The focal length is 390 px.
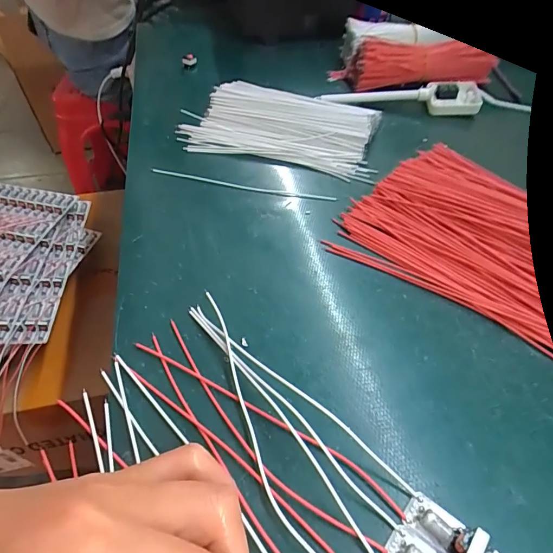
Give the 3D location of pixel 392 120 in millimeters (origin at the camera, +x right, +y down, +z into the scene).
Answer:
(114, -154, 381)

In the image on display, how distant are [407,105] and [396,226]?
0.630 feet

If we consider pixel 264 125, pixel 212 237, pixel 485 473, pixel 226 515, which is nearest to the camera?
pixel 226 515

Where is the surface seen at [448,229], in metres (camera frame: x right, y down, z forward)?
(0.115, -0.032, 0.258)

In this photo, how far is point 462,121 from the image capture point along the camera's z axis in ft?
1.27

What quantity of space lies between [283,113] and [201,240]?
17.1 centimetres

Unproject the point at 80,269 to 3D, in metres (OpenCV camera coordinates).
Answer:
(-0.320, -0.012, 0.631)

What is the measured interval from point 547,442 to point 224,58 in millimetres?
602

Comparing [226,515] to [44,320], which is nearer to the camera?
[226,515]

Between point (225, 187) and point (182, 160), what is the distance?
5.3 cm

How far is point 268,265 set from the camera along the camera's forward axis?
0.25 meters

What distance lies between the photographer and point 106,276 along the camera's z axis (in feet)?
2.12

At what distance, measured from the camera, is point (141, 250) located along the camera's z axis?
25.1 centimetres

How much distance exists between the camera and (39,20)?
3.152 ft

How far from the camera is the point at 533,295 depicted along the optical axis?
22.4 centimetres

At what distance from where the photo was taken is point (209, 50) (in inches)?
22.95

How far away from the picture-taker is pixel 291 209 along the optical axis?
0.926 feet

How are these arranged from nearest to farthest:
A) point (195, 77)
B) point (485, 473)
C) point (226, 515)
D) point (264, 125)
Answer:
point (226, 515) < point (485, 473) < point (264, 125) < point (195, 77)

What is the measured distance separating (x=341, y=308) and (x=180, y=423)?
104mm

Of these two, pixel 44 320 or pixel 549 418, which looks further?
pixel 44 320

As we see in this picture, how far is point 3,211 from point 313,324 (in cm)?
64.6

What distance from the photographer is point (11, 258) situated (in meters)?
0.56

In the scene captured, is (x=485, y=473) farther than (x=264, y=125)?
No
